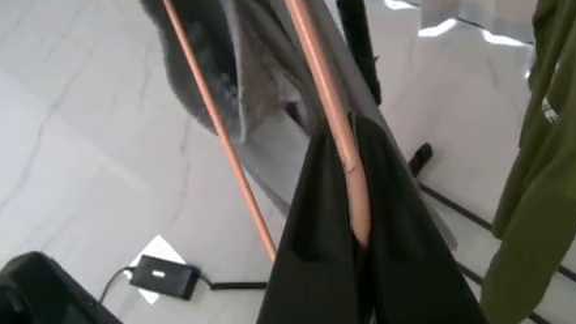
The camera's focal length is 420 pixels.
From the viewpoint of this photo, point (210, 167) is 154 cm away.
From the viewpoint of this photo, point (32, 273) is 49 cm away.
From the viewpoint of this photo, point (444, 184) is 126 cm away.
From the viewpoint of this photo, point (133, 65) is 191 cm away.
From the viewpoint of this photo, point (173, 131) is 167 cm away.
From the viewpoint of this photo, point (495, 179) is 121 cm away.
